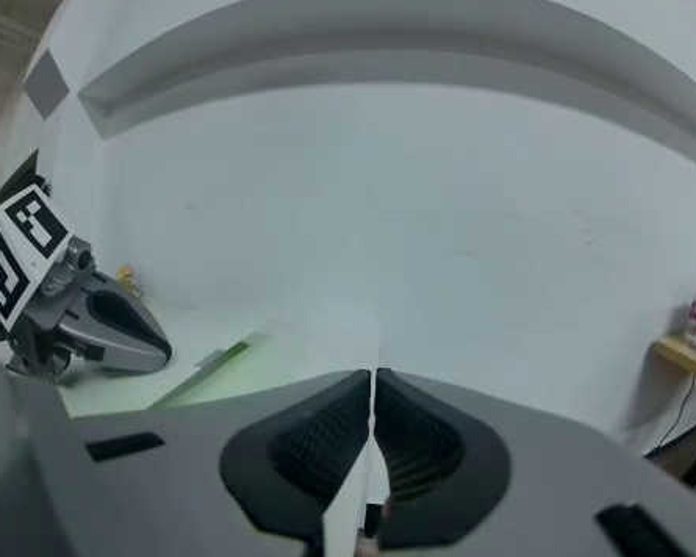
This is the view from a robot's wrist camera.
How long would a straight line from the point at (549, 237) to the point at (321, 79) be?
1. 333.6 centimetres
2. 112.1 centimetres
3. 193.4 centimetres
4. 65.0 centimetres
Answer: 4
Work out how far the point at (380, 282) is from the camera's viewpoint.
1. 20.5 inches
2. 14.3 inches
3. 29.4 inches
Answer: 1
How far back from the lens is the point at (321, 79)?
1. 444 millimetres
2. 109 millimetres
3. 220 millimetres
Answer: 1
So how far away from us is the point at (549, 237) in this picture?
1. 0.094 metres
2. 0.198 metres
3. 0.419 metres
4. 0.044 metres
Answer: 3
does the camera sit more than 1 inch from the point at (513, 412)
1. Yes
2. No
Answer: 1
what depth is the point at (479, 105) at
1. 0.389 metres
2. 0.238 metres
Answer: 1
